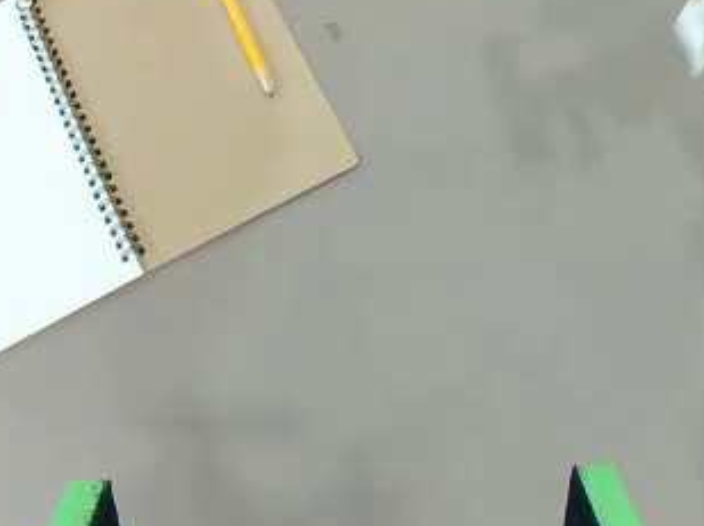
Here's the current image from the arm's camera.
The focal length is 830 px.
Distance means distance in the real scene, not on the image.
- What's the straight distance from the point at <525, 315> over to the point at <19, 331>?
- Around 29.3 cm
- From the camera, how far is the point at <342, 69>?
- Around 47.0 cm
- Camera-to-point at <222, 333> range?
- Around 45.5 cm
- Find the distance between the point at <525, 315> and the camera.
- Around 44.5 cm
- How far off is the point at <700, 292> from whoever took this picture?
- Around 44.0 cm
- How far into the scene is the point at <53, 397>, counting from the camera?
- Around 45.7 cm
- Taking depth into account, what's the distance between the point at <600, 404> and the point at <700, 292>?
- Around 8.6 cm
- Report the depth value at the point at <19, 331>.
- Around 46.2 cm
